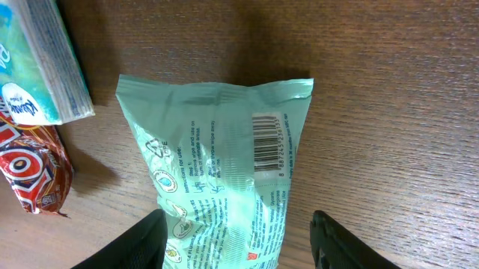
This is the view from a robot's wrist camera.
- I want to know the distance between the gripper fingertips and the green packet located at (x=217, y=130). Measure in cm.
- 3.7 centimeters
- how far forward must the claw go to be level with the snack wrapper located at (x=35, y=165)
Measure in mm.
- 87 millimeters
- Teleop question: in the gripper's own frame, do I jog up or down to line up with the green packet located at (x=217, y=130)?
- up
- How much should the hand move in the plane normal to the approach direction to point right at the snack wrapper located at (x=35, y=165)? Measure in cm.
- left: 15.7 centimeters and down: 2.9 centimeters
